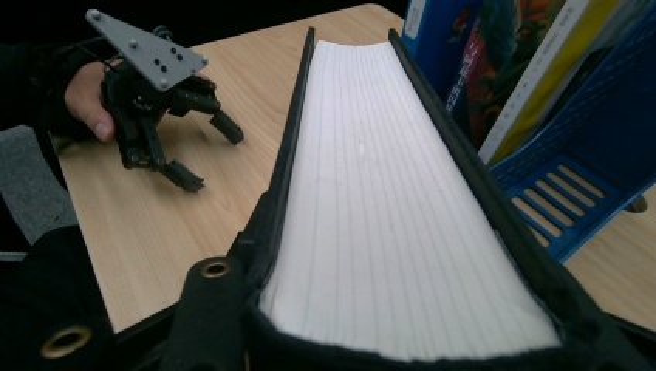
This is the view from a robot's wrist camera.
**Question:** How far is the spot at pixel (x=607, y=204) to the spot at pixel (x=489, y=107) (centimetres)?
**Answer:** ~18.1 centimeters

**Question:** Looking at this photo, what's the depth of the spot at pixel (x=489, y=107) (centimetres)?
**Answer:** The depth is 34.1 centimeters.

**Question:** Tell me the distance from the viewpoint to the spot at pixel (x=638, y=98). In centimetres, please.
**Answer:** 33.7 centimeters, roughly.

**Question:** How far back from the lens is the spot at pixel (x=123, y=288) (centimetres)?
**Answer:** 28.2 centimeters from the camera.

